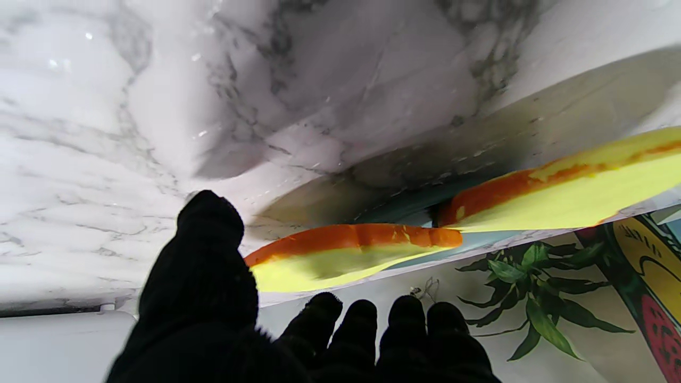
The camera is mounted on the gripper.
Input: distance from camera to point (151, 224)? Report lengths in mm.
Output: 148 millimeters
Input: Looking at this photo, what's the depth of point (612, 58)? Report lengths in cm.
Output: 9.9 centimeters
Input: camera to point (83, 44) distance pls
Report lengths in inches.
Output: 2.4 inches
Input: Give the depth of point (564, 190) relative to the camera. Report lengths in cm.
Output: 10.8 centimeters
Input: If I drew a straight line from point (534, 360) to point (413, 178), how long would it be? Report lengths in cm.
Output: 65.7 centimeters
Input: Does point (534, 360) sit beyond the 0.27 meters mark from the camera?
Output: Yes
